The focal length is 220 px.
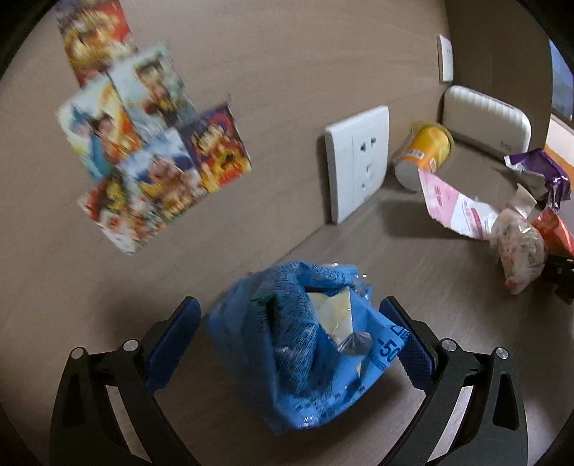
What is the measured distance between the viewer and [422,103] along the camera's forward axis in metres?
0.207

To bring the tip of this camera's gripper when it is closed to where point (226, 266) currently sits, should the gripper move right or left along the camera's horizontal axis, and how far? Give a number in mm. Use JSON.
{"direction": "left", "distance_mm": 39}

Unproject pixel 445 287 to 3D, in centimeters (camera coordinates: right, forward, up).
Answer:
(11.3, 12.6, -3.4)

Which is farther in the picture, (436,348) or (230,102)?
(230,102)

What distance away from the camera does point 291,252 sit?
0.176 meters

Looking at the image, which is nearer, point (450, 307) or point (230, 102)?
point (230, 102)

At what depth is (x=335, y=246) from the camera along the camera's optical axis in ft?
0.565

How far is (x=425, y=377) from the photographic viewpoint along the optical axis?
2.33 inches

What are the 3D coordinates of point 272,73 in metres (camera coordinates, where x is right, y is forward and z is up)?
(-0.008, 0.091, 0.087)

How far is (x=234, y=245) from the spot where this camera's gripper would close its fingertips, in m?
0.046

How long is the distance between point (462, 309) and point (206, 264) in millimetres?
174

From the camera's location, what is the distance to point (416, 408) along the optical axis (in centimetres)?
8.0

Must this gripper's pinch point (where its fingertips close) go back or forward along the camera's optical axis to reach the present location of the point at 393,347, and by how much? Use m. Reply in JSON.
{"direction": "back", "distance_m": 0.062}

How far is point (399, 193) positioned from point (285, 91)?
156 mm

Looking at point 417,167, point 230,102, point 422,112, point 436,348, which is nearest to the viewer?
point 436,348

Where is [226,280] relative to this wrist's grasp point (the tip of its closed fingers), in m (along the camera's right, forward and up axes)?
(-0.041, 0.015, 0.007)

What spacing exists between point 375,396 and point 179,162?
0.517ft

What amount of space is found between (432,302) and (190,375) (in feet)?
0.568

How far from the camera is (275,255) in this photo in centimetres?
16.6

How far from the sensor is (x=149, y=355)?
0.062 metres

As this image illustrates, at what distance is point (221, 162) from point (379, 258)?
5.02 inches

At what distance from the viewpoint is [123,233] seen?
8.4 centimetres

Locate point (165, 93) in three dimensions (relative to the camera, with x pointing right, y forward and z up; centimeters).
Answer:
(-5.1, 6.7, 6.1)

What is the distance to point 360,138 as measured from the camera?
0.148 meters

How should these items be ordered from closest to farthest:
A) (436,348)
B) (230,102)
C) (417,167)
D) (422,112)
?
(436,348), (230,102), (417,167), (422,112)

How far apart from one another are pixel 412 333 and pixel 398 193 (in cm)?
16.3

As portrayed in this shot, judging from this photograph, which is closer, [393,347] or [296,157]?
[393,347]
